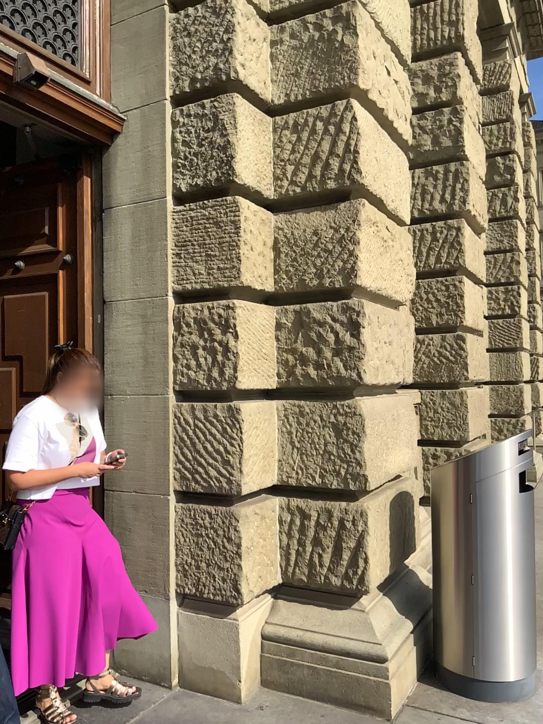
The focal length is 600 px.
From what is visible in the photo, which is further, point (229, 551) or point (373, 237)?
point (373, 237)

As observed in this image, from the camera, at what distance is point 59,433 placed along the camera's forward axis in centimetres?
264

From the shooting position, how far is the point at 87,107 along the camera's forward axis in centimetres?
305

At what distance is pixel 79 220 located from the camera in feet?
11.2

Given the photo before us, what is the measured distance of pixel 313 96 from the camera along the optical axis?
124 inches

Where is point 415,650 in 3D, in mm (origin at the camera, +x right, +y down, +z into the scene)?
(759, 1547, 3154)

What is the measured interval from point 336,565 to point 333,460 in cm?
52

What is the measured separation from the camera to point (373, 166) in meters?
3.22

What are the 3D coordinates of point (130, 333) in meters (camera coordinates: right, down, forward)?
(-0.75, -0.11, 3.21)

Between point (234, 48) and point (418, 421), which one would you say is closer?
point (234, 48)

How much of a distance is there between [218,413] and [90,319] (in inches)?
38.6

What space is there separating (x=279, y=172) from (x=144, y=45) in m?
0.99

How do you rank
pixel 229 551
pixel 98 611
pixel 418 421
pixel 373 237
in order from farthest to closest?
pixel 418 421
pixel 373 237
pixel 229 551
pixel 98 611

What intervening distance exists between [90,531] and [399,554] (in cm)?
171

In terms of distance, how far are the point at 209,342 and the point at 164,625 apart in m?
1.47

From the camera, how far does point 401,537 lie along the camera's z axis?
3.44 m

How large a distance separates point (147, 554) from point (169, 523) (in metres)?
0.25

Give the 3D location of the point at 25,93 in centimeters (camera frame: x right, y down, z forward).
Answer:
(-111, -118, 274)

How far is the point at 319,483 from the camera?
3.06m

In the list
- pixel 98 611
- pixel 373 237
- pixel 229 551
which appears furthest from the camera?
pixel 373 237

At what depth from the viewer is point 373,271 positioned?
3.09m

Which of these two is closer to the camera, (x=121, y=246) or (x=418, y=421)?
(x=121, y=246)

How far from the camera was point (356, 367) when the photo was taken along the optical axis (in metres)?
3.01
